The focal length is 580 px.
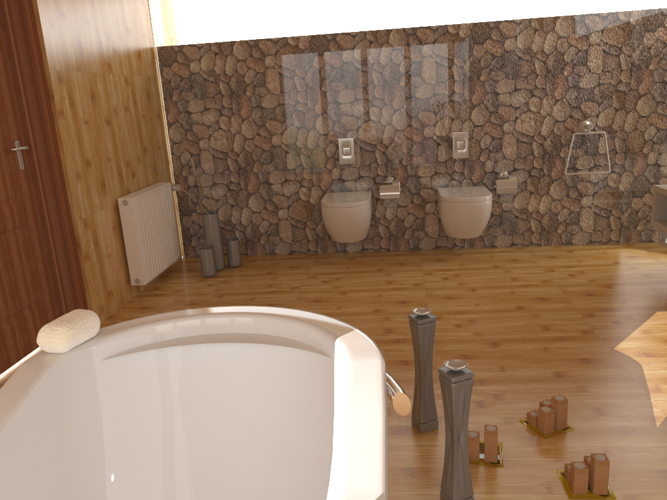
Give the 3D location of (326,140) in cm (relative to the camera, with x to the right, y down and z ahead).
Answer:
(-5, -86, 454)

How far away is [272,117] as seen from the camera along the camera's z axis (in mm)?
4534

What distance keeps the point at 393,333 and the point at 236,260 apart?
1808mm

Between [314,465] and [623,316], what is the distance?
7.63 feet

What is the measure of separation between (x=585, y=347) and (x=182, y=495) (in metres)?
2.06

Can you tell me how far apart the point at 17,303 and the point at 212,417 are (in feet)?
6.35

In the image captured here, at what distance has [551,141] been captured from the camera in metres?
4.37

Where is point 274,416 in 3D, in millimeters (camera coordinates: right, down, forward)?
(-163, 461, 1601)

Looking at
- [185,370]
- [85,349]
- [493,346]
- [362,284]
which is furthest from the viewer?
[362,284]

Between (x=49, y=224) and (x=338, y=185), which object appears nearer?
(x=49, y=224)

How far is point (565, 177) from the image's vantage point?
4.43m

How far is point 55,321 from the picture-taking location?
4.67 ft

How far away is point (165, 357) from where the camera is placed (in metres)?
1.59

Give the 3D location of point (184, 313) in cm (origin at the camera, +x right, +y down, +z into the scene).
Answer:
(-42, 18, 163)

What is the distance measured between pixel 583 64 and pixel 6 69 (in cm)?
375

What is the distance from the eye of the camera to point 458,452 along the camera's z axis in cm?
174

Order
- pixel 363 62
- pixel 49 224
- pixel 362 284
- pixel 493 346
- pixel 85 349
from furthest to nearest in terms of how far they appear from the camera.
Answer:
1. pixel 363 62
2. pixel 362 284
3. pixel 49 224
4. pixel 493 346
5. pixel 85 349

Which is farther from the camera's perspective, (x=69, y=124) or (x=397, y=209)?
(x=397, y=209)

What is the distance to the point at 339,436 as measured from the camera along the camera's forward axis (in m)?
1.41

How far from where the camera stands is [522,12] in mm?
4158

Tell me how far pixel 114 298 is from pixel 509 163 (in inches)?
119

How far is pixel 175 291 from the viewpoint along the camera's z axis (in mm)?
4056

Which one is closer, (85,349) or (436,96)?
(85,349)
